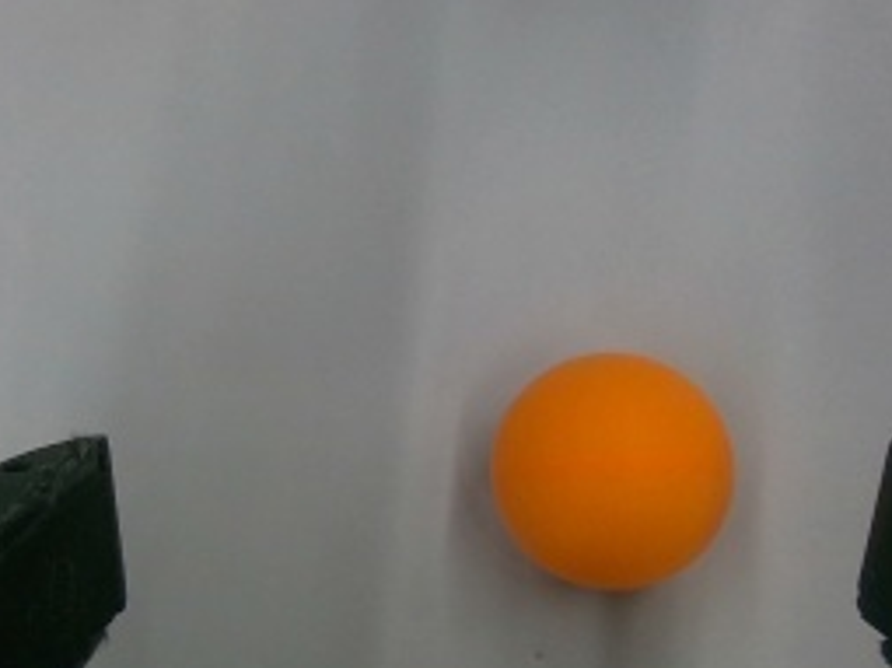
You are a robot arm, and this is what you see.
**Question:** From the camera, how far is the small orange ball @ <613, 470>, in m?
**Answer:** Its depth is about 0.12 m.

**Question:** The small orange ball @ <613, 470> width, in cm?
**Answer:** About 4 cm.

